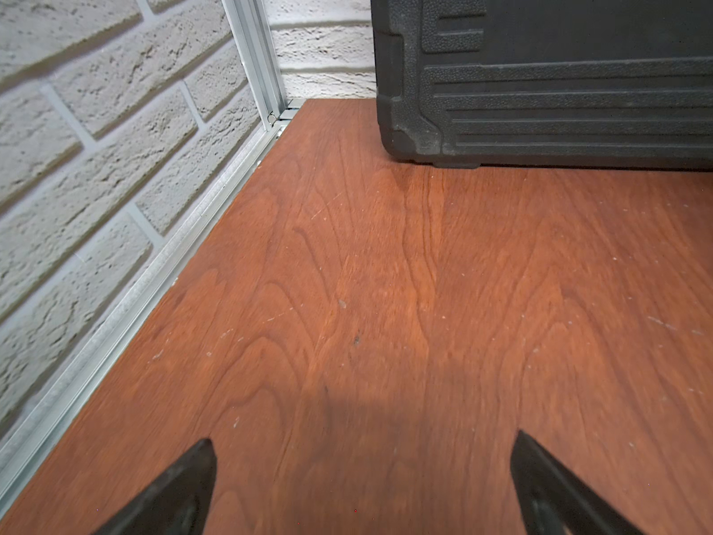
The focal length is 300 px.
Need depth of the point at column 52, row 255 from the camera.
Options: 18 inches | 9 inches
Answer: 9 inches
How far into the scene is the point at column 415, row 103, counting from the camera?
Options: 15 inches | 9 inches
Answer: 9 inches
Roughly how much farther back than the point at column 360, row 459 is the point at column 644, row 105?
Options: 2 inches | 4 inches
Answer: 2 inches
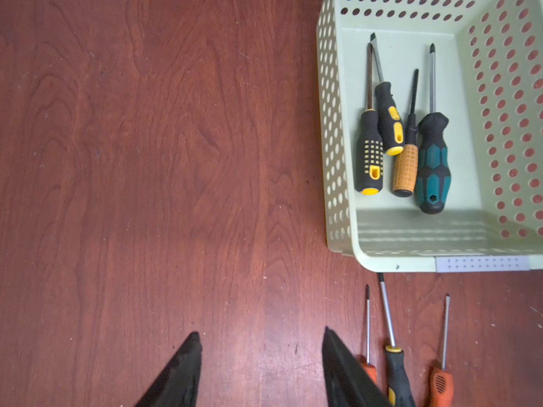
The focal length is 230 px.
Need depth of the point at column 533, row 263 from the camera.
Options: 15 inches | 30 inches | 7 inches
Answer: 7 inches
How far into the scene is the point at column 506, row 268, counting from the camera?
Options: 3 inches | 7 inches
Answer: 7 inches
